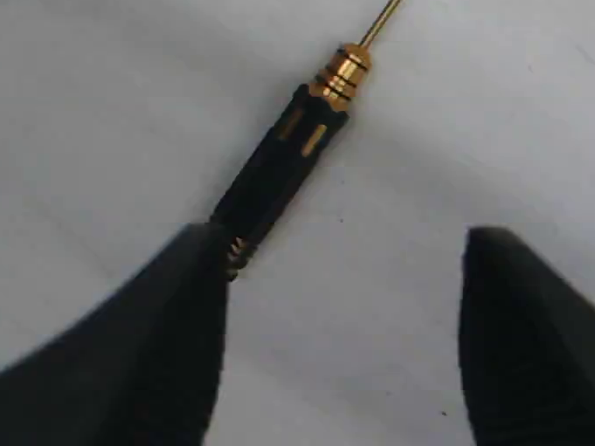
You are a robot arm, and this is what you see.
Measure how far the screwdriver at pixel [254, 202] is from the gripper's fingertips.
The gap from the gripper tips to the screwdriver at pixel [254, 202] is around 13.0 cm.
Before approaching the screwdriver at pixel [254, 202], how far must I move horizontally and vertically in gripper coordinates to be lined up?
In the gripper frame, pointing the fingers straight at the screwdriver at pixel [254, 202] calls for a shift of 2.7 cm left and 4.9 cm down.
